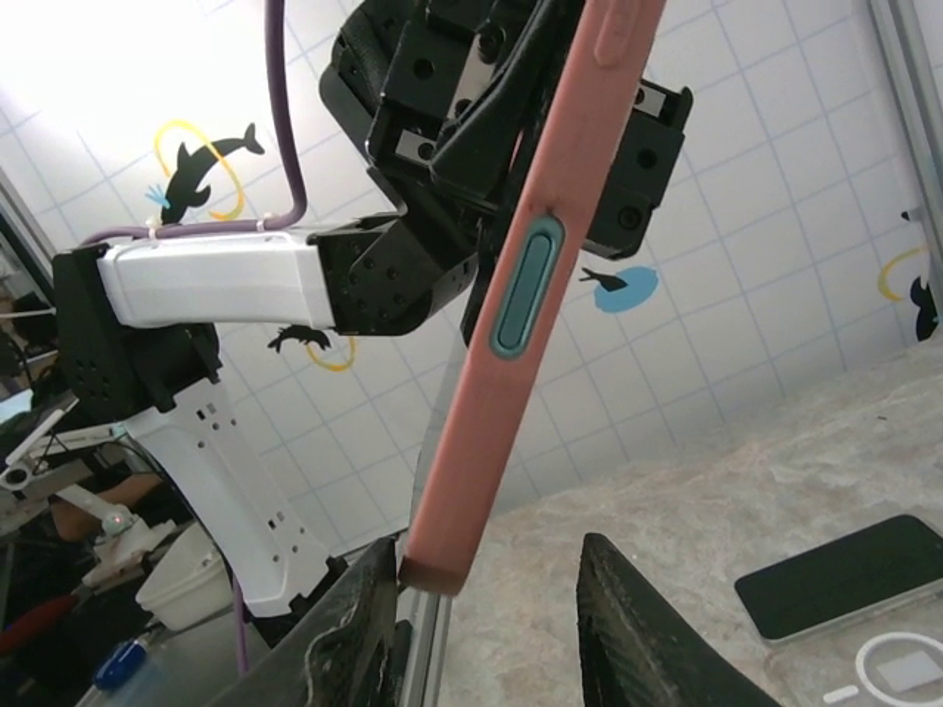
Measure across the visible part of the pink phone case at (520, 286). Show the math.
True size ≈ 1.0 cm
Opposite edges: (494, 278), (560, 300)
Apparent size = √((560 - 494)² + (300 - 278)²) = 70 px
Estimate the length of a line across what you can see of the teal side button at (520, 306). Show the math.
True size ≈ 2.1 cm
Opposite edges: (503, 357), (551, 217)
Apparent size = √((551 - 503)² + (357 - 217)²) = 148 px
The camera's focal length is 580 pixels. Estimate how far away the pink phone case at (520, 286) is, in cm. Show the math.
Depth = focal length · true size / apparent size = 580 · 1.0 / 70 = 8.3 cm
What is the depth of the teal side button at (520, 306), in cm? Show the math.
Depth = focal length · true size / apparent size = 580 · 2.1 / 148 = 8.2 cm
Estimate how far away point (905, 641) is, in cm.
36.3
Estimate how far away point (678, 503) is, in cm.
60.4
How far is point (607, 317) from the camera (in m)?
0.745
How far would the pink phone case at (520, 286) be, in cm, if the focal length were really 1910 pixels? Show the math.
Depth = focal length · true size / apparent size = 1910 · 1.0 / 70 = 27.3 cm
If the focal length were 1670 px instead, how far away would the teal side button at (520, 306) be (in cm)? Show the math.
Depth = focal length · true size / apparent size = 1670 · 2.1 / 148 = 23.7 cm
